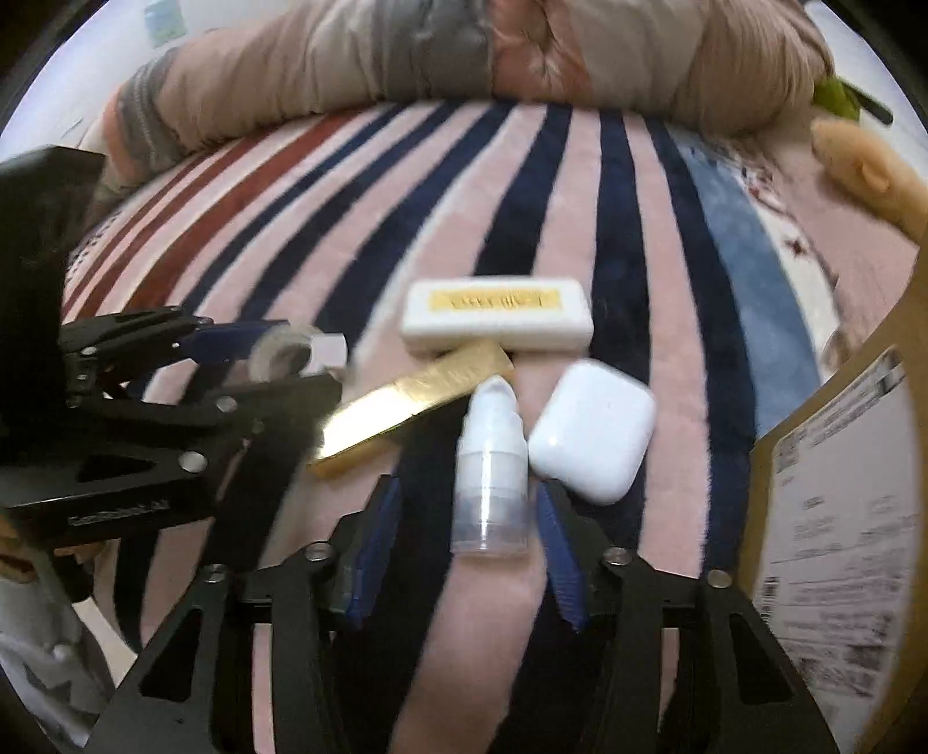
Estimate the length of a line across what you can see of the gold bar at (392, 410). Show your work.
Actual span ≈ 8.5 cm
Endpoints: (312, 456), (501, 348)
Apparent span = √((501 - 312)² + (456 - 348)²) = 218 px
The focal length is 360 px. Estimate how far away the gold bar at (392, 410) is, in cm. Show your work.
Depth = focal length × actual span / apparent span = 360 × 8.5 / 218 = 14.0 cm
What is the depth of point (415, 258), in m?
0.192
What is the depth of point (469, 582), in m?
0.112
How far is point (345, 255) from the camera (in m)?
0.199
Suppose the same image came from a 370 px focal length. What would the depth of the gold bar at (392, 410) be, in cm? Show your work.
Depth = focal length × actual span / apparent span = 370 × 8.5 / 218 = 14.4 cm
